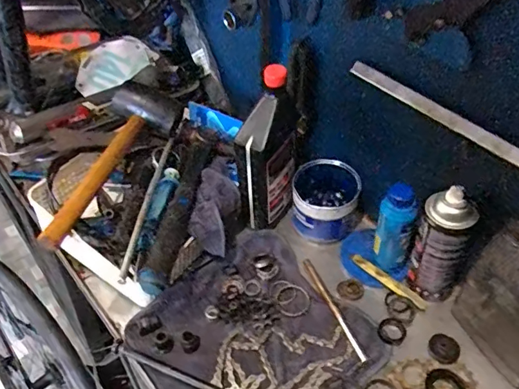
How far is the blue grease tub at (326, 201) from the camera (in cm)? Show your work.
Edge pixels: (325, 158), (325, 243)
Actual size ≈ 13.4 cm
Size in pixels = 243 − 158 = 85 px
Focal length ≈ 480 px
Depth = focal length × actual size / size in pixels = 480 × 13.4 / 85 = 75.7 cm
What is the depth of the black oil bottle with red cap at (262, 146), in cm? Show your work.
Edge pixels: (269, 64), (261, 228)
Actual size ≈ 24.0 cm
Size in pixels = √((269 − 261)² + (228 − 64)²) = 164 px
Depth = focal length × actual size / size in pixels = 480 × 24.0 / 164 = 70.2 cm
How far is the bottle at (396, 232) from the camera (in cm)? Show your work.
Edge pixels: (404, 183), (384, 270)
Actual size ≈ 12.3 cm
Size in pixels = √((404 − 384)² + (270 − 183)²) = 89 px
Depth = focal length × actual size / size in pixels = 480 × 12.3 / 89 = 66.3 cm
